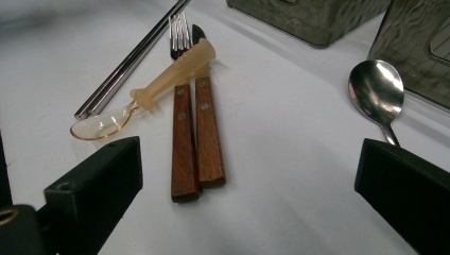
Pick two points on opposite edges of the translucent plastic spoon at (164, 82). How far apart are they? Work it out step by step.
Physical span ≈ 12.5 cm
Opposite edges: (80, 138), (214, 50)
Span in the image = sqrt((214 - 80)^2 + (138 - 50)^2) = 160 px
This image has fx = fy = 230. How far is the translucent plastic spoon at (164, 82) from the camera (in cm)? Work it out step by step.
Depth = focal length * physical span / span in the image = 230 * 12.5 / 160 = 18.0 cm
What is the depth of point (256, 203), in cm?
13.1
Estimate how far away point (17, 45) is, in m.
0.287
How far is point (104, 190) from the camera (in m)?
0.063
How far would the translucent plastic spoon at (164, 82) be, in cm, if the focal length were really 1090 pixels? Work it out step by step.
Depth = focal length * physical span / span in the image = 1090 * 12.5 / 160 = 85.2 cm
